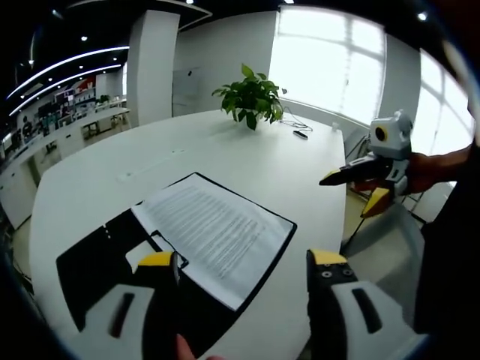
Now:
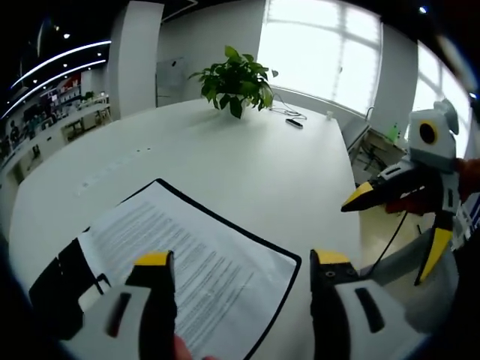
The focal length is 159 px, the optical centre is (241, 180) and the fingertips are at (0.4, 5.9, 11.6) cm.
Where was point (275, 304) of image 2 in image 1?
[280, 243]
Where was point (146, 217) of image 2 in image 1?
[193, 194]
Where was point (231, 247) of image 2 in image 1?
[251, 212]
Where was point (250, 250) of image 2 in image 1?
[263, 214]
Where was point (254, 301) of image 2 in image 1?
[266, 241]
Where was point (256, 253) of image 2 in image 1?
[267, 216]
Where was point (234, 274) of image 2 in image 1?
[253, 226]
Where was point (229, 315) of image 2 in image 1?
[251, 249]
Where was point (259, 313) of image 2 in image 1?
[269, 248]
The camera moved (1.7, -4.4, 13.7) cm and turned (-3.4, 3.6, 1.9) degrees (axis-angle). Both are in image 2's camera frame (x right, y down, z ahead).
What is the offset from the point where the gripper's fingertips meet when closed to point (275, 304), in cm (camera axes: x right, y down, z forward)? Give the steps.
Same point in image 1: (280, 243)
Lens distortion: too large to triangulate
Estimated depth ≈ 13.7 cm
Right of the camera ≈ 3.9 cm
Down from the camera ≈ 14.2 cm
From the fingertips = (right, down, depth) - fingertips = (3.9, 14.2, 13.7) - (0.4, 5.9, 11.6) = (3.5, 8.3, 2.1) cm
Between the fingers? no
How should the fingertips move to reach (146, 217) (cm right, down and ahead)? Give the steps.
Same point in image 1: (193, 194)
Lens distortion: too large to triangulate
Estimated depth ≈ 22.2 cm
Right of the camera ≈ -15.7 cm
Down from the camera ≈ 6.2 cm
From the fingertips = (right, down, depth) - fingertips = (-15.7, 6.2, 22.2) - (0.4, 5.9, 11.6) = (-16.1, 0.3, 10.6) cm
Between the fingers? no
